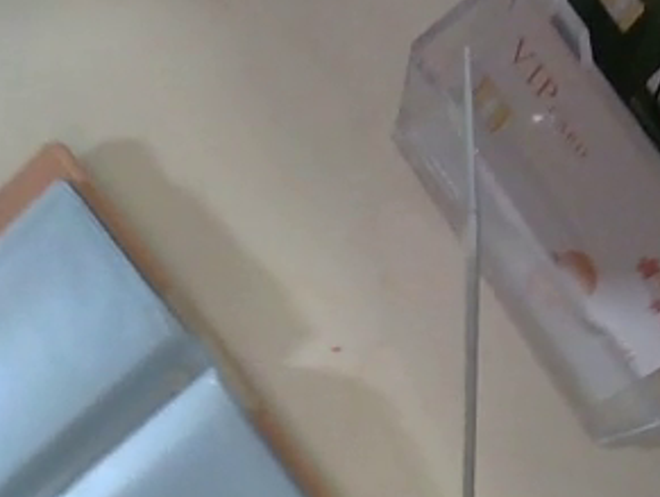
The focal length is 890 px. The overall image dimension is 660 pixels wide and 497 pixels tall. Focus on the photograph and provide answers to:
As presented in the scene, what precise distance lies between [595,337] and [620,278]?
2.0 cm

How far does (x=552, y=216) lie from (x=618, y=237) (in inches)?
0.75

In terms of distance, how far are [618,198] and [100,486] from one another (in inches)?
6.42

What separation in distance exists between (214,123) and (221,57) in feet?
0.064

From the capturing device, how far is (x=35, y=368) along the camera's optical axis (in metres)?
0.267

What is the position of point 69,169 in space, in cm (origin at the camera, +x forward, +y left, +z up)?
(28.1, 7.7, 2.4)

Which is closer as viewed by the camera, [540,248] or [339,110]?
[540,248]

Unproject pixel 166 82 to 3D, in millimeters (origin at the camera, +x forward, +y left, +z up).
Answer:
(274, 47, 49)

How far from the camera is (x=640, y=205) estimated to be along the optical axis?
0.188 m

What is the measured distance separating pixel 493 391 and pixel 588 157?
0.073 meters

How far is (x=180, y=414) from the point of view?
0.832ft

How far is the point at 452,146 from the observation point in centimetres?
24.1

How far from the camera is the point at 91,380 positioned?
0.261 metres

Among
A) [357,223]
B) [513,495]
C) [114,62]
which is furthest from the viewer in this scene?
[114,62]

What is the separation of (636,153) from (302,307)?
10.7cm

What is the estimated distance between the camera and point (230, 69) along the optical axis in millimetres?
268

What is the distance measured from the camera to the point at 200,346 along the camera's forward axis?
0.859 ft

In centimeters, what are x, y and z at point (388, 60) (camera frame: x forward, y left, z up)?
(25.3, -1.7, 5.3)

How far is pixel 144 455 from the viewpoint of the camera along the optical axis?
0.836 feet

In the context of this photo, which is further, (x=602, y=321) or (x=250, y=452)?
(x=250, y=452)

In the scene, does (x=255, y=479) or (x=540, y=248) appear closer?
(x=540, y=248)

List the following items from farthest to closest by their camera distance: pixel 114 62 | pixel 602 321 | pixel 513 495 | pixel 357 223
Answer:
1. pixel 114 62
2. pixel 357 223
3. pixel 513 495
4. pixel 602 321

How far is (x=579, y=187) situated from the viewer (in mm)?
200
